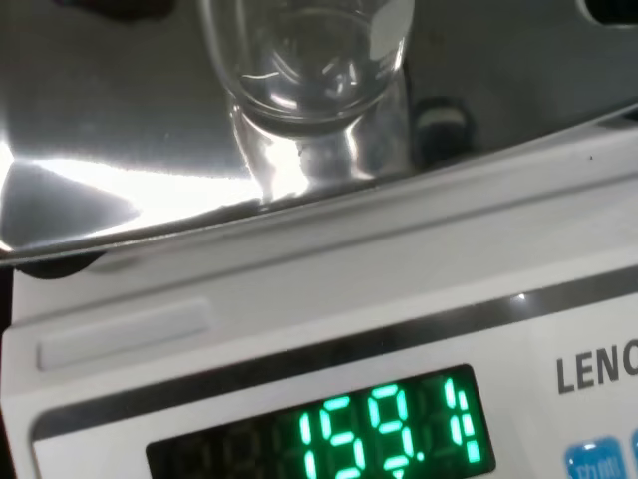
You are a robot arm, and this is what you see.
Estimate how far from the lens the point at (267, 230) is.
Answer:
156 mm
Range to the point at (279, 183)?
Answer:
148 mm
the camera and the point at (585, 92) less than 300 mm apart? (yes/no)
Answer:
Yes
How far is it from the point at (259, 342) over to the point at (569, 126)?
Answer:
92 mm
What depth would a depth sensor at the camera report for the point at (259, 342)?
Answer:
144 mm
